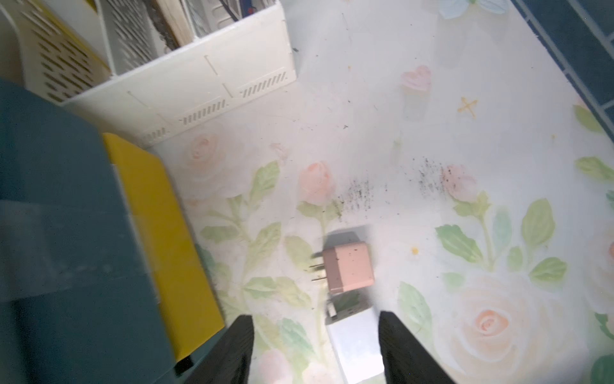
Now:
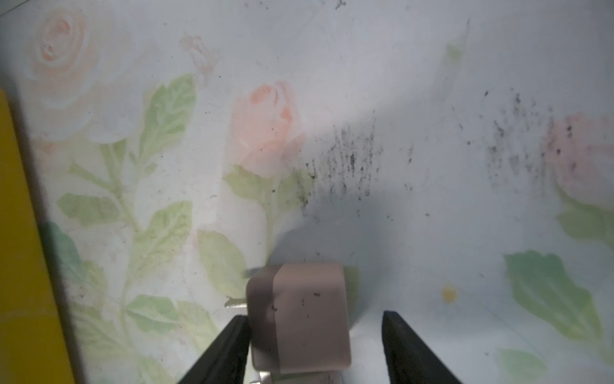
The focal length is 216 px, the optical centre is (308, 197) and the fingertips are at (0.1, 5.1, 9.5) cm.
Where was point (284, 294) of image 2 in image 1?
[341, 251]
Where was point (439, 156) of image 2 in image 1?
[398, 187]
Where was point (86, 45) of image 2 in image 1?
[218, 150]
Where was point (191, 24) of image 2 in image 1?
[275, 138]
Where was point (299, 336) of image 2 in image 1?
[350, 270]
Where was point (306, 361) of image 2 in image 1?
[354, 281]
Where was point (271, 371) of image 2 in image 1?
[339, 288]
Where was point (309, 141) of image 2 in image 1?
[338, 186]
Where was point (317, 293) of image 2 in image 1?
[355, 249]
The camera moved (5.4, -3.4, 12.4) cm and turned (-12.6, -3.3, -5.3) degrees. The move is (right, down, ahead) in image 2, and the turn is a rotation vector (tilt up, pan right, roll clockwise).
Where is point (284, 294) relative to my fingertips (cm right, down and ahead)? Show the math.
In image 1: (341, 251)
Lens distortion: small
Without the rotation = (341, 251) rotated by (12.6, 3.3, 5.3) degrees = (350, 206)
Disparity in y = 206 - 294 = -88 px
Pixels from centre = 206 - 197 = 9 px
Depth = (focal length · move down - pixels from centre · move ahead) / disparity = (216 · (-3.4) - 9 · 12.4) / (-88) = (-734.4 - 111.6) / (-88) = -846 / (-88) = 9.6 cm
Right of the camera ≈ -1.1 cm
Down from the camera ≈ 4.0 cm
From the fingertips = (right, down, depth) - fingertips = (-1.1, 4.0, 9.6) - (0.1, 5.1, 9.5) = (-1.2, -1.1, 0.1) cm
Would the fingertips close on that exact spot? maybe
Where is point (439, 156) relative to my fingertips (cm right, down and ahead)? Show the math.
In image 1: (398, 187)
Lens distortion: small
Without the rotation = (398, 187) rotated by (12.6, 3.3, 5.3) degrees = (419, 147)
Disparity in x = 419 - 439 = -20 px
Pixels from centre = 419 - 308 = 111 px
Depth = (focal length · move right - pixels from centre · move ahead) / disparity = (216 · 5.4 - 111 · 12.4) / (-20) = (1166.4 - 1376.4) / (-20) = -210 / (-20) = 10.5 cm
Right of the camera = (x - centre x) · depth / focal length = (439 - 308) · 10.5 / 216 = 6.4 cm
Down from the camera = (y - centre y) · depth / focal length = (156 - 197) · 10.5 / 216 = -2.0 cm
From the fingertips = (right, down, depth) - fingertips = (6.4, -2.0, 10.5) - (0.1, 5.1, 9.5) = (6.3, -7.1, 1.0) cm
Would the fingertips close on that exact spot? no
